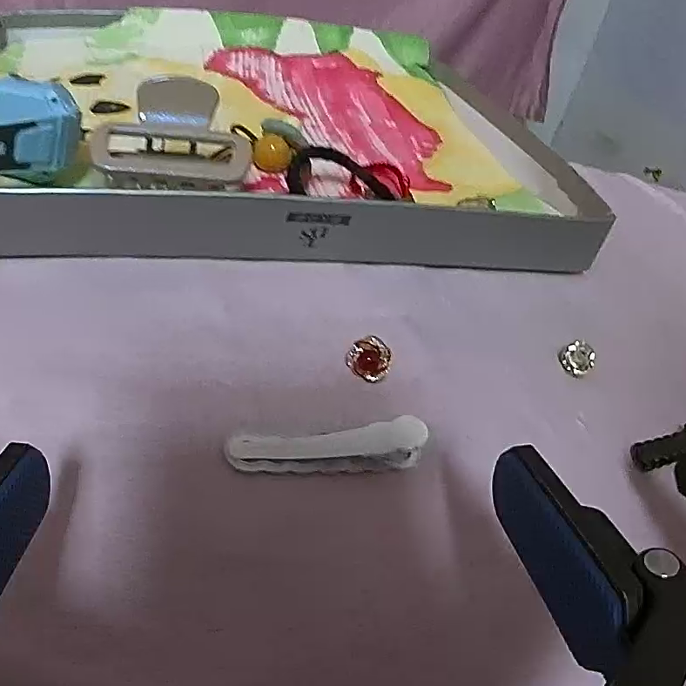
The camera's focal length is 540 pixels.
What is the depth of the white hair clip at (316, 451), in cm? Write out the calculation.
Actual size ≈ 5.7 cm
Edges: (227, 462), (428, 439)
Size in pixels = √((428 − 227)² + (462 − 439)²) = 202 px
Distance from the camera = focal length × actual size ÷ size in pixels = 540 × 5.7 ÷ 202 = 15.2 cm
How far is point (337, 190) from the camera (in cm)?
25.2
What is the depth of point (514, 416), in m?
0.17
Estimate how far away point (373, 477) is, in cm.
14.5
